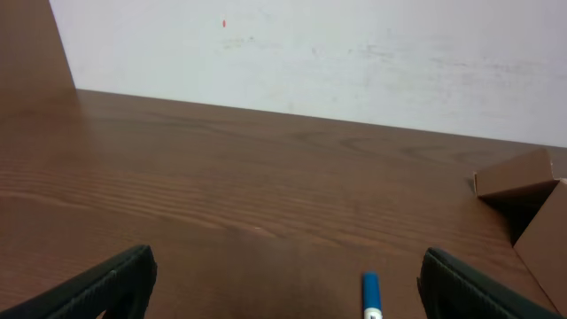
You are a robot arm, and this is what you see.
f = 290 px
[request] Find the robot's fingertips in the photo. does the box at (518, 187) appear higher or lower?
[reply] higher
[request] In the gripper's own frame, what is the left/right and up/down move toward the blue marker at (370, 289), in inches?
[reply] 3.1 in right / 6.0 in down
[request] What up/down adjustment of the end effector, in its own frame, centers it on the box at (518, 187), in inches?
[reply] 4.1 in down
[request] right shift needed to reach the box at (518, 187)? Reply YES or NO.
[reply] YES
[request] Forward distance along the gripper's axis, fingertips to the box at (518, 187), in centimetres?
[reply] 21.7 cm
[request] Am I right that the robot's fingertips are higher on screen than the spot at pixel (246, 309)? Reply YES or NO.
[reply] YES
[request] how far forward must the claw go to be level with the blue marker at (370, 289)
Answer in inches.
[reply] 4.6 in
